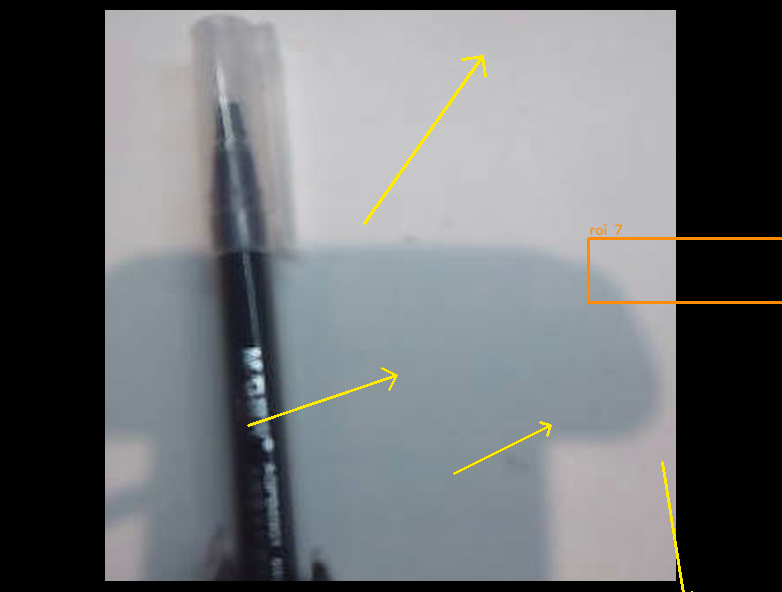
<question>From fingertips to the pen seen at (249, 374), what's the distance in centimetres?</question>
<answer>2.6 cm.</answer>
